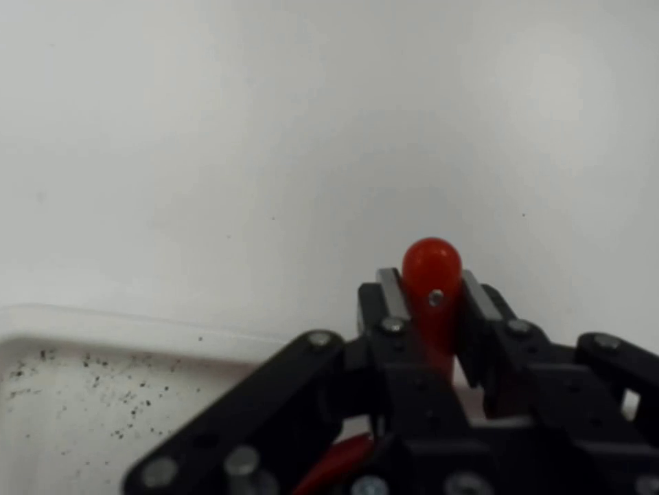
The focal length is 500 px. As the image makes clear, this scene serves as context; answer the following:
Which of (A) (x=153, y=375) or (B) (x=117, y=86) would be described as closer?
(A) (x=153, y=375)

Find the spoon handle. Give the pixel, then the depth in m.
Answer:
(433, 265), 0.154 m

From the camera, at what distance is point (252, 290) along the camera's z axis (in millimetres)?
230

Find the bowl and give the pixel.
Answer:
[337,463]

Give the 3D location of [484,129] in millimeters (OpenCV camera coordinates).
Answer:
(78, -59, 253)

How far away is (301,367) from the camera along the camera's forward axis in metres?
0.110

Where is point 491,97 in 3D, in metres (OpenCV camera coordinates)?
(0.083, -0.076, 0.257)

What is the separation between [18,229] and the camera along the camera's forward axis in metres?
0.225

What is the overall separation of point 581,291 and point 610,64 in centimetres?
12.3

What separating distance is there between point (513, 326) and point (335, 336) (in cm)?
4.7

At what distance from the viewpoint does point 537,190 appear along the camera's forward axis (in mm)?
251

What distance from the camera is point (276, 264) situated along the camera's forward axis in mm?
233

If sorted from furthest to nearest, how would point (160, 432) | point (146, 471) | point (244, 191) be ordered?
point (244, 191) → point (160, 432) → point (146, 471)

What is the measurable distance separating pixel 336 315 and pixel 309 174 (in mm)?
68

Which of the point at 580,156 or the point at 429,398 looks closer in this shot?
the point at 429,398

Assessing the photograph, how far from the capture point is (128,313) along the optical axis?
223 mm

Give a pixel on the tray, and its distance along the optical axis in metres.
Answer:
[96, 413], 0.209 metres

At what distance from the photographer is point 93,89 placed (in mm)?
239

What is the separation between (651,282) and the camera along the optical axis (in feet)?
0.814
